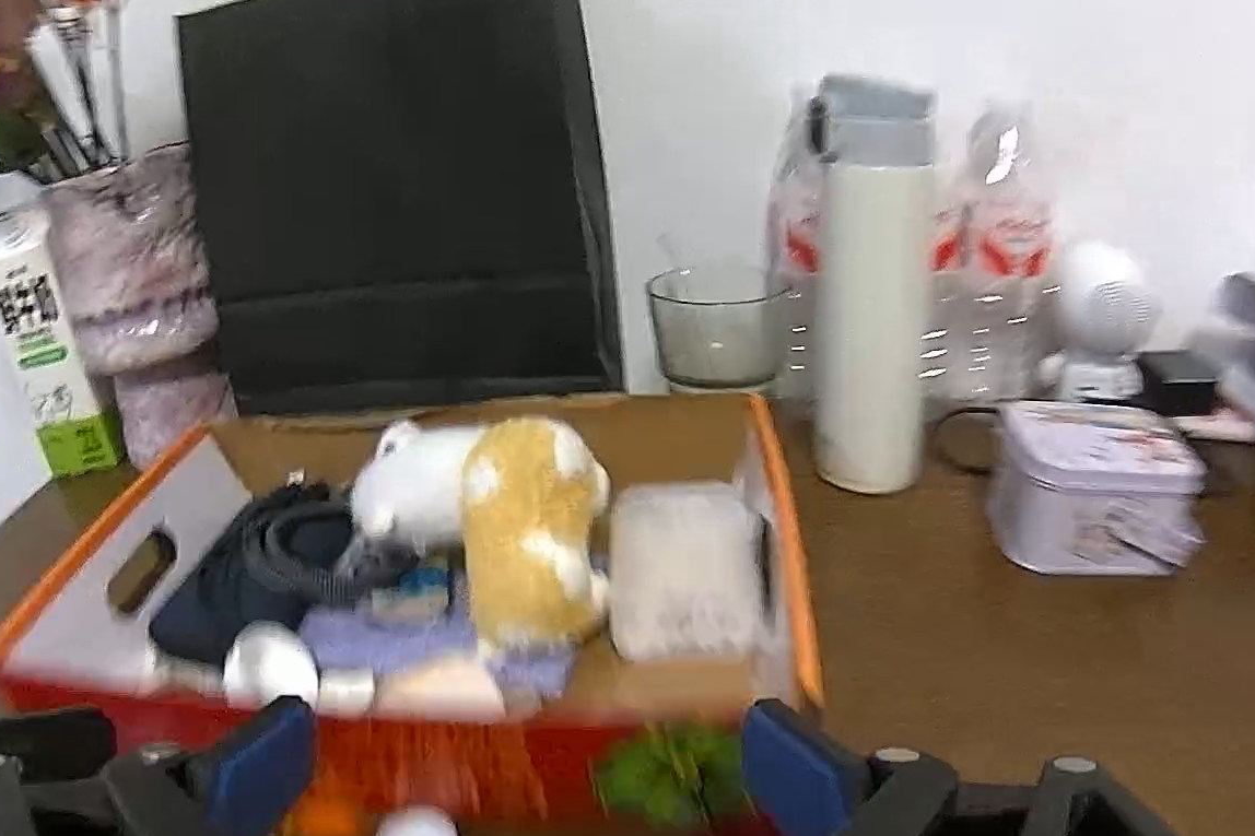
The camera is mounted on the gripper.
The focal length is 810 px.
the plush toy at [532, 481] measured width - 5.2 centimeters
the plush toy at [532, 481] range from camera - 32.8 centimeters
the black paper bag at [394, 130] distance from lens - 40.9 centimeters
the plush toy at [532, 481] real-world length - 9.5 centimeters
